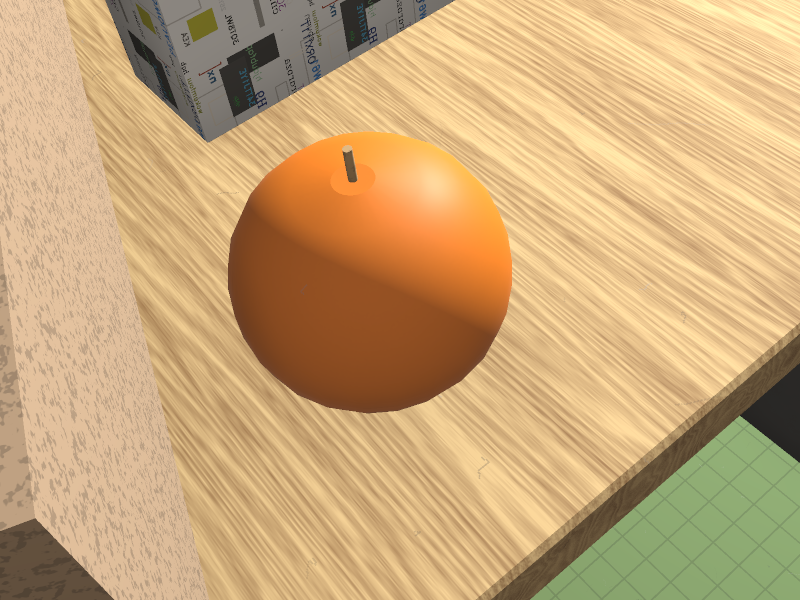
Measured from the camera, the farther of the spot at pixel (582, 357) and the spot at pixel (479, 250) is the spot at pixel (582, 357).
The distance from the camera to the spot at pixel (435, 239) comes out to 220 mm.
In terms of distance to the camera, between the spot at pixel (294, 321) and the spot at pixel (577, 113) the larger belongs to the spot at pixel (577, 113).
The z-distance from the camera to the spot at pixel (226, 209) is 327 mm.
